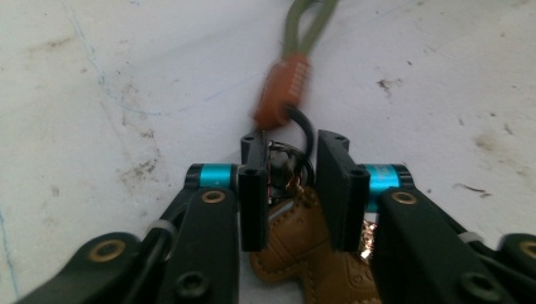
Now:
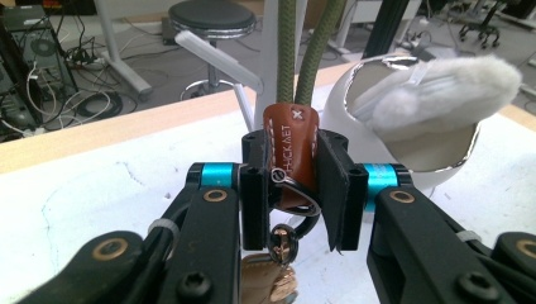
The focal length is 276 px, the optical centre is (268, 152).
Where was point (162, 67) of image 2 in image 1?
out of view
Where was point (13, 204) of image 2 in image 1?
out of view
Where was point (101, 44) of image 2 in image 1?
out of view
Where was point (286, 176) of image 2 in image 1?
moved
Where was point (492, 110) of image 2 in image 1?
out of view
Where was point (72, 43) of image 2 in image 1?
out of view
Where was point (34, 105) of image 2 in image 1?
out of view
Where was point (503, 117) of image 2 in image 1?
out of view
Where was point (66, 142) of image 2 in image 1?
out of view
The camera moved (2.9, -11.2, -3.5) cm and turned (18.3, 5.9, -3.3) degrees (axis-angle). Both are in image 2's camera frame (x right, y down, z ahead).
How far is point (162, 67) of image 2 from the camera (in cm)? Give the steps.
Same point in image 1: out of view, so can't triangulate
Depth: about 170.9 cm
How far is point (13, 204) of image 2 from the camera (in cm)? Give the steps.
Same point in image 1: out of view, so can't triangulate
Depth: about 23.0 cm
